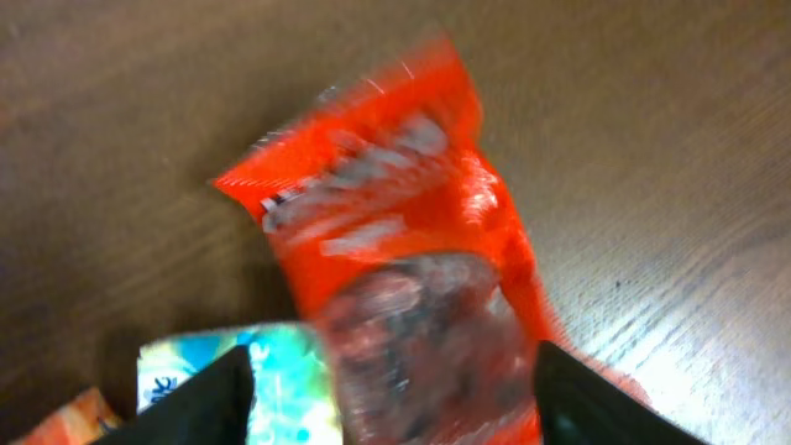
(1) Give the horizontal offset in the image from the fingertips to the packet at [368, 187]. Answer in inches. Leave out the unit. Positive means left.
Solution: 0.5
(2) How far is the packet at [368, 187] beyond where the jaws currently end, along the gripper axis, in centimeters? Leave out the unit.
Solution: 10.2
